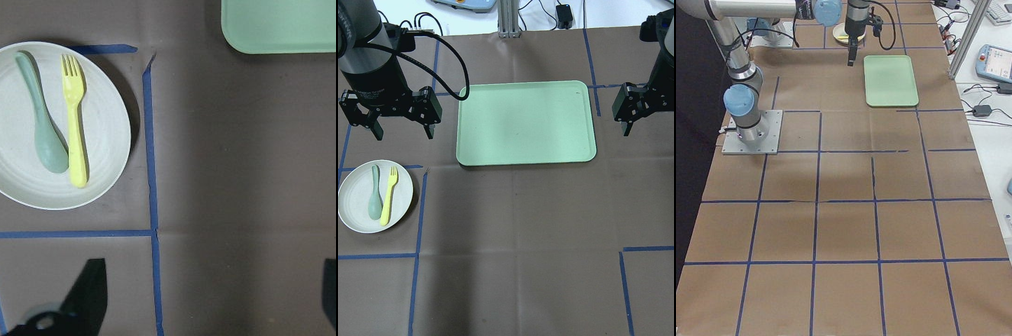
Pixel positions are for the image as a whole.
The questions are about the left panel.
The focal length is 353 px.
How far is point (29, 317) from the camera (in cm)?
51.4
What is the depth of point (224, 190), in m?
0.45
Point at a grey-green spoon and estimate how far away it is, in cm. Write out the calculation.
Location: (44, 122)
Opposite edges: (18, 51), (59, 173)
Size in the image = √((59 − 18)² + (173 − 51)²) = 129 px
Actual size ≈ 15.0 cm
Depth = focal length × actual size / size in the image = 353 × 15.0 / 129 = 41.0 cm
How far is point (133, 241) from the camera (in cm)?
47.4
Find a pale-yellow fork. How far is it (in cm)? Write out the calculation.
Location: (72, 130)
Opposite edges: (71, 55), (82, 187)
Size in the image = √((82 − 71)² + (187 − 55)²) = 132 px
Actual size ≈ 15.6 cm
Depth = focal length × actual size / size in the image = 353 × 15.6 / 132 = 41.7 cm
